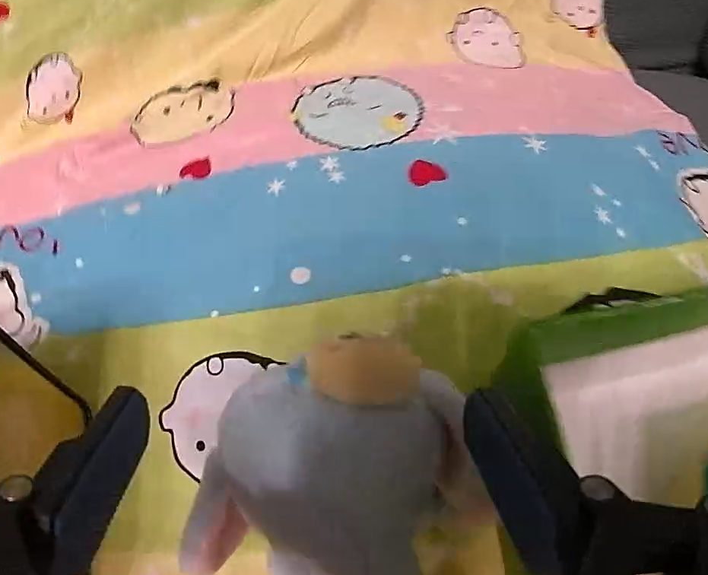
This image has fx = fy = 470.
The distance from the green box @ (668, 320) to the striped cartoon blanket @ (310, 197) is 22 centimeters.
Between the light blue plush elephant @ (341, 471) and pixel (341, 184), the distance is 22 centimeters.
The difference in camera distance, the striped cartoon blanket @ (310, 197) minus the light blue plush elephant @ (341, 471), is 19 centimeters.
